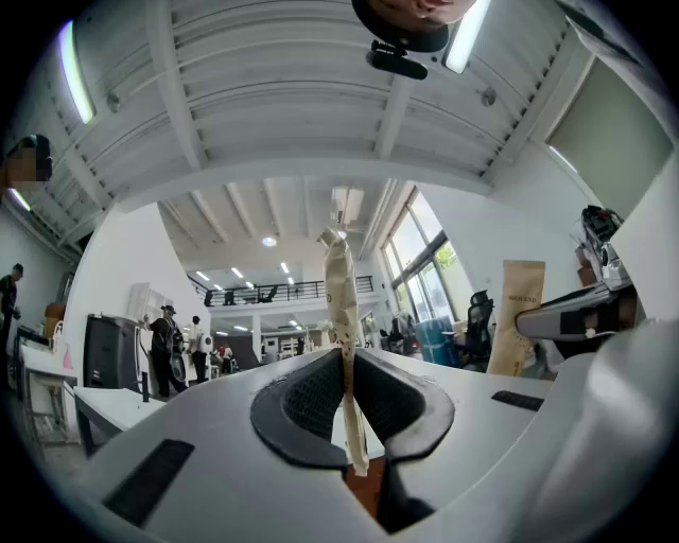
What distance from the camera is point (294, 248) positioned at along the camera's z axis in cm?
689.5

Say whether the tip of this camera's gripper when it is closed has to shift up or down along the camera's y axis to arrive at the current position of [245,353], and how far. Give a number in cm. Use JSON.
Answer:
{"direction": "down", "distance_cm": 87.9}

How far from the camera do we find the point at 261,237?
680.8cm

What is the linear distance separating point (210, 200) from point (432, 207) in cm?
705.2

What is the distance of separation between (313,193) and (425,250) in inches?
162.82

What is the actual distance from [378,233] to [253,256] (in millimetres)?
5354

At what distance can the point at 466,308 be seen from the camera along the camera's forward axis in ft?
9.421

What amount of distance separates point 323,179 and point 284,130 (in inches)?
161.77

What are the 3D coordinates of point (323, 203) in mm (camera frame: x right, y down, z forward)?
(-763, -2552, 5703)

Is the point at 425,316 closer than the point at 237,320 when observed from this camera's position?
Yes

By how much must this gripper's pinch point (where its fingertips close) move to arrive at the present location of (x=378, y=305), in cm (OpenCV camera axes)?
(148.3, 144.3, 661.6)

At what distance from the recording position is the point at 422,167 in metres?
1.485

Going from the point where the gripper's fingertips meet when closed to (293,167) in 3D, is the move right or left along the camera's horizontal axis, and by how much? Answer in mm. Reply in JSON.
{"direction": "left", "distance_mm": 474}

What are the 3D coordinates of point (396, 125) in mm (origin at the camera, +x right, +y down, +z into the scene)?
(480, -1330, 1125)

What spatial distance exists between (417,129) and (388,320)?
19.114 ft

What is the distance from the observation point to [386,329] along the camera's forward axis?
6.095 meters

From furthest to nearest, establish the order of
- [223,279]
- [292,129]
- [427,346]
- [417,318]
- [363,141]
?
[223,279] > [417,318] > [427,346] > [363,141] > [292,129]

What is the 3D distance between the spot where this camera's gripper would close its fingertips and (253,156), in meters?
1.788

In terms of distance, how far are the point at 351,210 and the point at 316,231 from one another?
7.051 ft

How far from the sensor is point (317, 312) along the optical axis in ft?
21.372

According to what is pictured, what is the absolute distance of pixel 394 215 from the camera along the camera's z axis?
5.054 m

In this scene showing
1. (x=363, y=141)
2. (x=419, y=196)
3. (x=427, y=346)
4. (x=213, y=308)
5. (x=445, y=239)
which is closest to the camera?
(x=363, y=141)

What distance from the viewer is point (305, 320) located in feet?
22.596

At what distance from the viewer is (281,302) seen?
240.28 inches

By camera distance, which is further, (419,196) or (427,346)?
(419,196)

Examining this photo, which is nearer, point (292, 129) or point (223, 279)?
point (292, 129)

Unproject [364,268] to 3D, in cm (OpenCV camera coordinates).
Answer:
(96.5, -11.1, 734.0)
